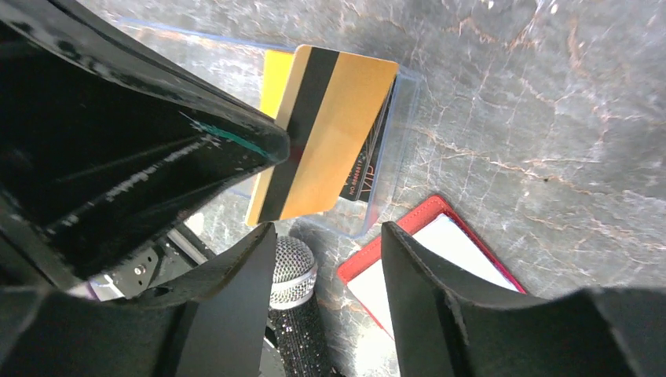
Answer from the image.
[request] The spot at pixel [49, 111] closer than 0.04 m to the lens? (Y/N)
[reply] N
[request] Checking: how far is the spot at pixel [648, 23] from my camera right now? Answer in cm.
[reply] Somewhere near 16.3 cm.
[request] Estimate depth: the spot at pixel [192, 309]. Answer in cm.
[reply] It's about 6.4 cm away.
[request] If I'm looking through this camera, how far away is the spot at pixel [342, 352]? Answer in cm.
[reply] About 29.4 cm.
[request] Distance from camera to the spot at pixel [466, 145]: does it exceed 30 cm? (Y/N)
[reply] N
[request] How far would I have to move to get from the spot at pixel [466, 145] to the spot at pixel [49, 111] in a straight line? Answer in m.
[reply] I get 0.201 m.
